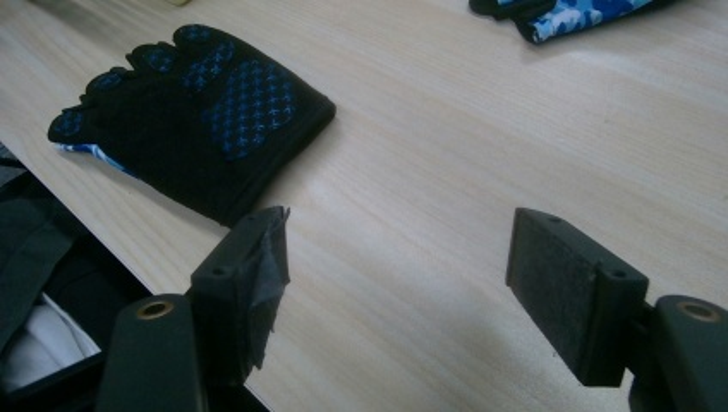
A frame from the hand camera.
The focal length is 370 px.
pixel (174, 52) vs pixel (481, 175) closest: pixel (481, 175)
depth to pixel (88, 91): 17.8 cm
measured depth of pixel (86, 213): 15.7 cm
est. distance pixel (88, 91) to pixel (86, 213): 6.4 cm
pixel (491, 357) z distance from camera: 11.7 cm
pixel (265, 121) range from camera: 15.5 cm
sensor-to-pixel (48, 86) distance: 19.6 cm
